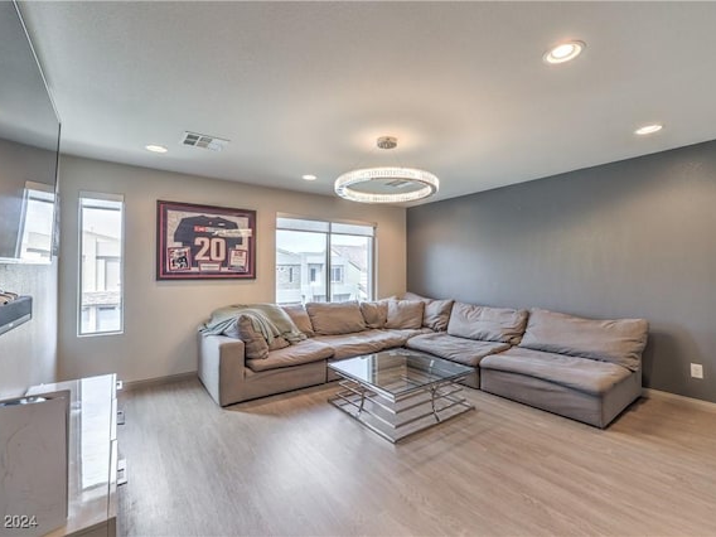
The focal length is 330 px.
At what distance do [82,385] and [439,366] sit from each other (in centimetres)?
282

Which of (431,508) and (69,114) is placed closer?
(431,508)

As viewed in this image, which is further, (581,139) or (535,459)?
(581,139)

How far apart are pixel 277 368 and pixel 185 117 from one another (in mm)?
2305

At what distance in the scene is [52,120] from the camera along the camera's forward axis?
6.29 ft

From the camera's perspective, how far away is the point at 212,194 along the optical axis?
4.08 metres

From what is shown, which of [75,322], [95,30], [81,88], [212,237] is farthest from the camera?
[212,237]

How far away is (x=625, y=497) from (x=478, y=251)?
11.0 ft

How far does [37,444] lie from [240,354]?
212 centimetres

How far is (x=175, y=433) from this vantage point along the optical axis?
2568 millimetres

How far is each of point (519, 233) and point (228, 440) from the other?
3954mm

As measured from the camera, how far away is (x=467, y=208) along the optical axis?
16.1ft

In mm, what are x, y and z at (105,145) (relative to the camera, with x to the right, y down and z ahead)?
(-2289, -1119, 3060)

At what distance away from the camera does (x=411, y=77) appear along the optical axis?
1915 mm

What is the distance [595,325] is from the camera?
10.5 feet

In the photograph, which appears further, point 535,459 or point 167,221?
point 167,221

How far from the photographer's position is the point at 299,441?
2417mm

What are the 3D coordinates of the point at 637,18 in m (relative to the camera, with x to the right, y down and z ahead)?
(1.28, -1.15, 1.45)

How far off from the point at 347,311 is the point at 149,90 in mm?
3248

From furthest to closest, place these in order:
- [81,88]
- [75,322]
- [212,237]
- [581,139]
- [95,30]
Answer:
[212,237] → [75,322] → [581,139] → [81,88] → [95,30]

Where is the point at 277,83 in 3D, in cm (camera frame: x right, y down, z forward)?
(-49, -113, 202)

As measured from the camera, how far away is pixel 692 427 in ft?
8.15

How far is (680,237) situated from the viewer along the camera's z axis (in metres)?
2.96
